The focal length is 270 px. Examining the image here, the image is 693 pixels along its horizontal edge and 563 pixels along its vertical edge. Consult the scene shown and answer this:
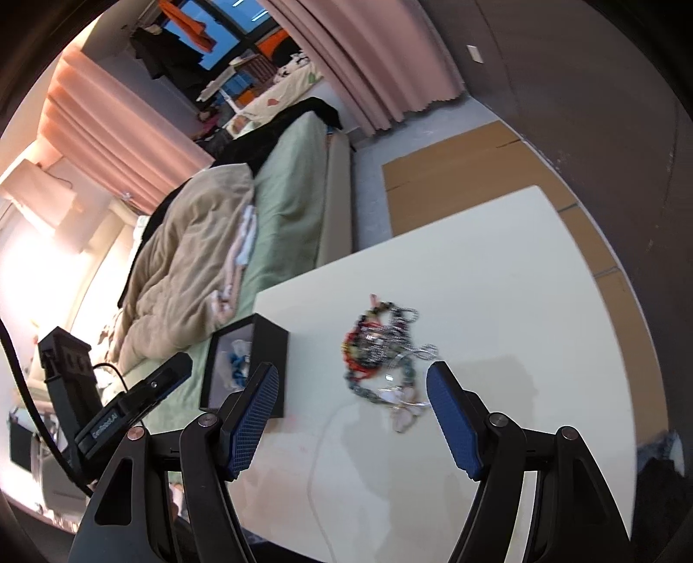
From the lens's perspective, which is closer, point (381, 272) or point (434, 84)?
point (381, 272)

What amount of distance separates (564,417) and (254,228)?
2.122 ft

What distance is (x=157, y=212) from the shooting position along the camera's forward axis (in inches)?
29.48

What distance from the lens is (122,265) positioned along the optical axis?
1611mm

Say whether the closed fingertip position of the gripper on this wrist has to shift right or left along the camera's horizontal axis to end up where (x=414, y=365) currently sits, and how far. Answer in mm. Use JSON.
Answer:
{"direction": "right", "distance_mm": 57}

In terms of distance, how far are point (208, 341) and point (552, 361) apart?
0.536 metres

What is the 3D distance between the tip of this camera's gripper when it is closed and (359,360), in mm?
126

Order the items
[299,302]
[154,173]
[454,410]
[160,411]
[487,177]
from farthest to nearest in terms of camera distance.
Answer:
1. [154,173]
2. [487,177]
3. [160,411]
4. [299,302]
5. [454,410]

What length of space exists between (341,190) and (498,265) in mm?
873

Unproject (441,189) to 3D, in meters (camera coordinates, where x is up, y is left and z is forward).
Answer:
(0.421, -0.355, 0.936)

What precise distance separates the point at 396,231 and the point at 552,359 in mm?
863

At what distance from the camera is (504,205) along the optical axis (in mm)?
243

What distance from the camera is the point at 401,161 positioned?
117.6 cm

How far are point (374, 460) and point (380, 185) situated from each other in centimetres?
118.7

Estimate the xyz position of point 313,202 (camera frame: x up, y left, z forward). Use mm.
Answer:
(288, 111, 760)

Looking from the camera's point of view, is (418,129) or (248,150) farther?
(418,129)

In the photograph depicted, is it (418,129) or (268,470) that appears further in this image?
(418,129)

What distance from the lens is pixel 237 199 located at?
656mm

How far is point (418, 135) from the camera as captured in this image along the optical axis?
48.04 inches

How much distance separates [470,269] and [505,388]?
11.9 centimetres

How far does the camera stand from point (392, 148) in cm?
128.9

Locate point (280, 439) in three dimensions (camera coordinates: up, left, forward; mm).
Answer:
(-162, 80, 267)

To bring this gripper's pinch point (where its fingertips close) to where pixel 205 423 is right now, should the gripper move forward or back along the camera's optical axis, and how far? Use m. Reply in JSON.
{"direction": "back", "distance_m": 0.060}

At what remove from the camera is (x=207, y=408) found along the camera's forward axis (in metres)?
0.270

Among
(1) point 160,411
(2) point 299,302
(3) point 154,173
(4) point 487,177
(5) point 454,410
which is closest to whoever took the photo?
(5) point 454,410

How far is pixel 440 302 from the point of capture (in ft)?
0.799

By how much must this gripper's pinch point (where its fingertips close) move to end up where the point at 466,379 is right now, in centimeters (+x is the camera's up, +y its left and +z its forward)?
(-3.0, -9.4, 6.7)
